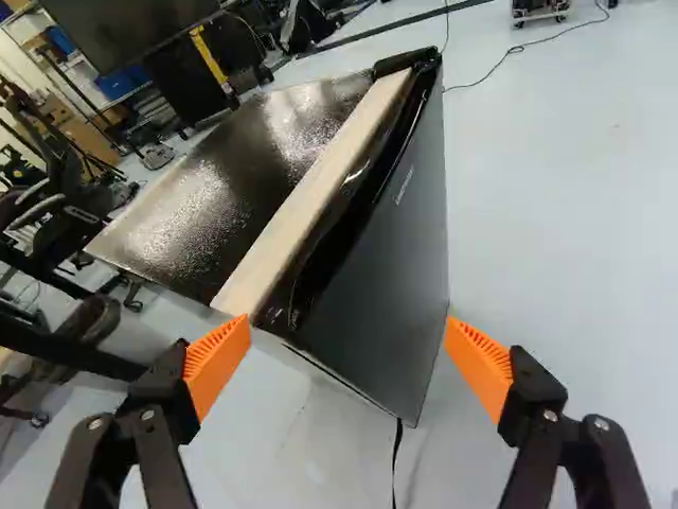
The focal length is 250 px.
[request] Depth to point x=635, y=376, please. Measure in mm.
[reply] 669 mm.
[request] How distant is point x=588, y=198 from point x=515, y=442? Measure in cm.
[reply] 136.2 cm.
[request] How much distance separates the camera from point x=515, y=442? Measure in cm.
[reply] 10.9 cm.
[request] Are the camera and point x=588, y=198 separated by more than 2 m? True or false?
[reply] False.
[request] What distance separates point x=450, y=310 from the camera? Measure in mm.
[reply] 937 mm.
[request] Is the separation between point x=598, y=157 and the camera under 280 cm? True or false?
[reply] True.
